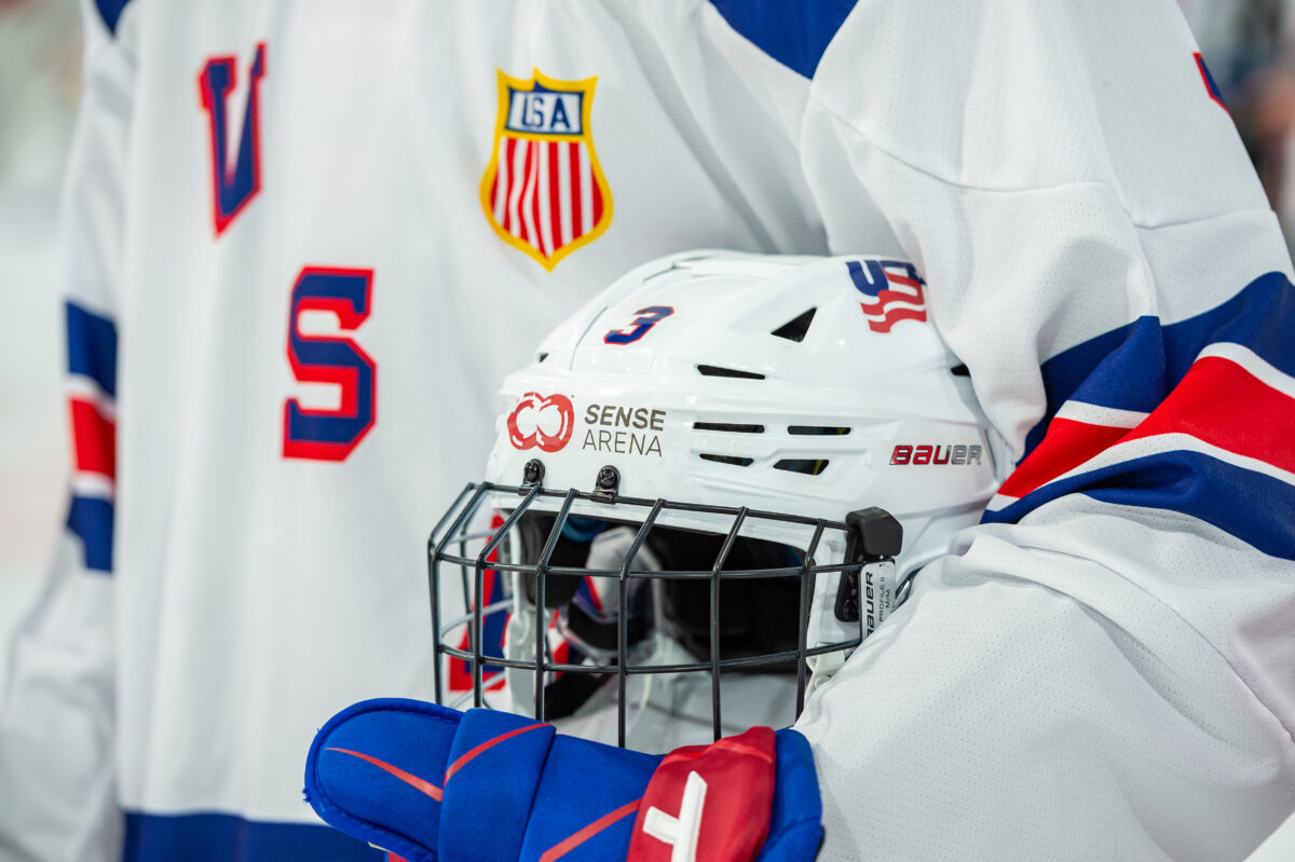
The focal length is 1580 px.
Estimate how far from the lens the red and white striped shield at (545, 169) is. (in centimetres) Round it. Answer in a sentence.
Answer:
The red and white striped shield at (545, 169) sits about 95 centimetres away.
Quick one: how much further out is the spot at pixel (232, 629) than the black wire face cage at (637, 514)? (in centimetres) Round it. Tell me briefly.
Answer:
31 centimetres.
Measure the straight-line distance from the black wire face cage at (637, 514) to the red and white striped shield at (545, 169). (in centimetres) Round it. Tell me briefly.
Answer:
About 27 centimetres apart.
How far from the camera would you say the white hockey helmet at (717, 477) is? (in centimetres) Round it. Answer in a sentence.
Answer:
I'd estimate 78 centimetres.
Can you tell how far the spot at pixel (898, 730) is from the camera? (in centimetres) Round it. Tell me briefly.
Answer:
Maybe 69 centimetres.
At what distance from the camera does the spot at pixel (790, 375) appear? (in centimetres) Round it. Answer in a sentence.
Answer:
The camera is 79 centimetres from the spot at pixel (790, 375).
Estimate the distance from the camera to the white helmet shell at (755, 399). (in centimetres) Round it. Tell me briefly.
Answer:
About 78 centimetres.
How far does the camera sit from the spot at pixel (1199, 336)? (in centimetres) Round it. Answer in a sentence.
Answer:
It's 78 centimetres away.
